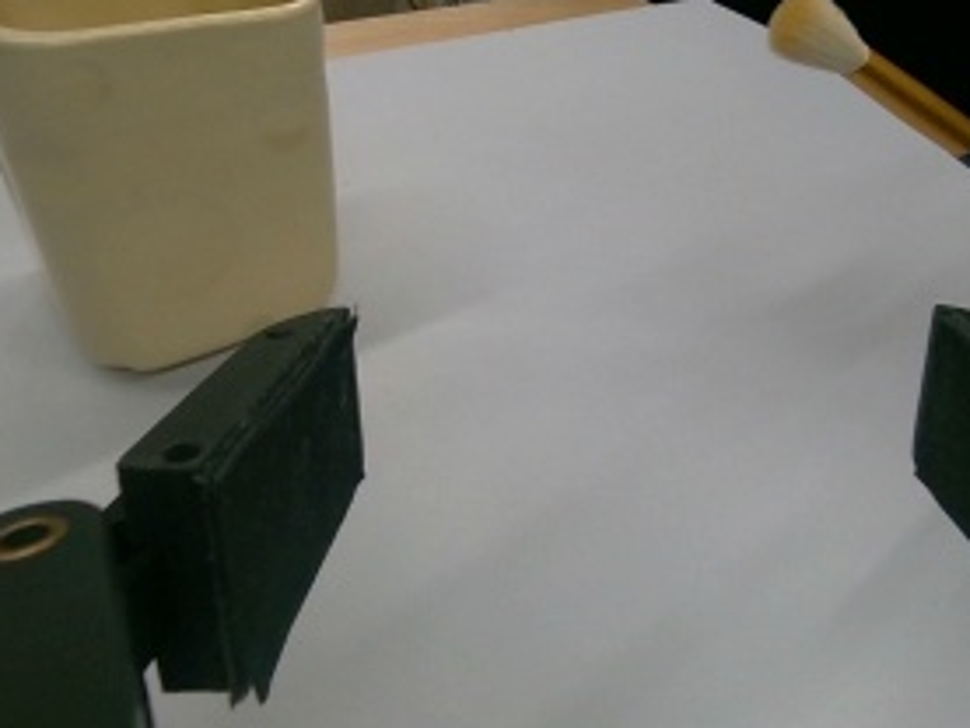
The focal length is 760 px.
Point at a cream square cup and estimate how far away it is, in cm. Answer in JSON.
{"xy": [141, 26], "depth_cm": 17.2}
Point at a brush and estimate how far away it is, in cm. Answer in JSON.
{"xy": [814, 36], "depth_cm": 12.5}
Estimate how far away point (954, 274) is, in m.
0.343
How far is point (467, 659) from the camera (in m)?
0.184
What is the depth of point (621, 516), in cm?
22.1
